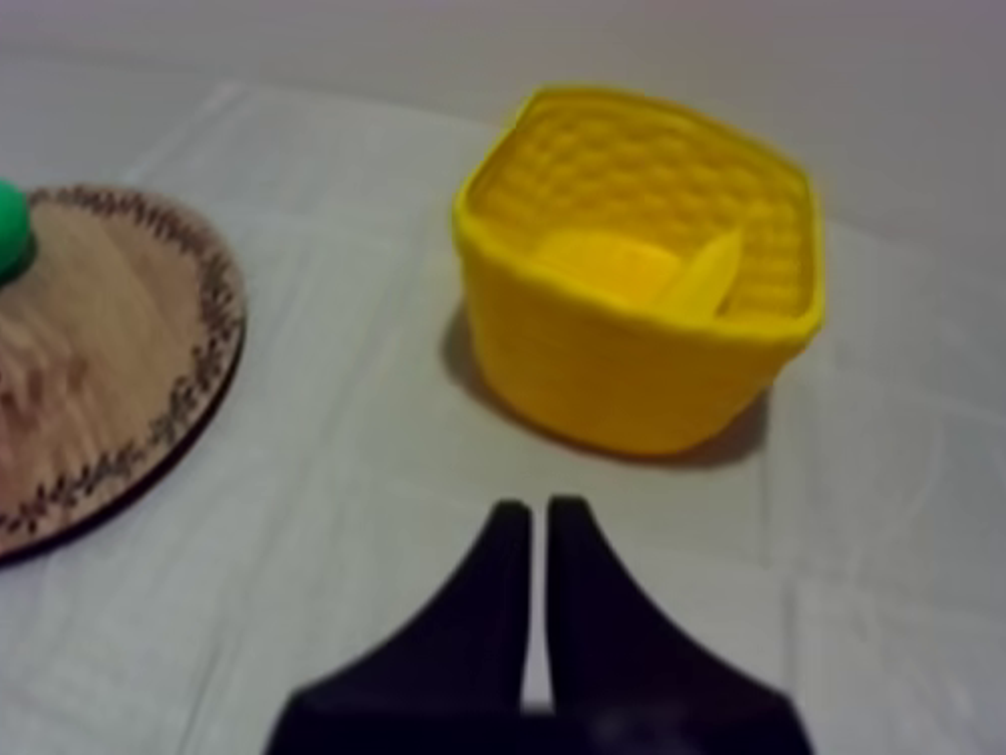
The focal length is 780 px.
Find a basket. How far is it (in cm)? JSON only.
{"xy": [611, 161], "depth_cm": 48.0}
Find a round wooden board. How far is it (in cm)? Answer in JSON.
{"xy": [105, 336], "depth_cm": 37.4}
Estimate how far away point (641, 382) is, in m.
0.353
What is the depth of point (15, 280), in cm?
39.2
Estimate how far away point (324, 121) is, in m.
0.587
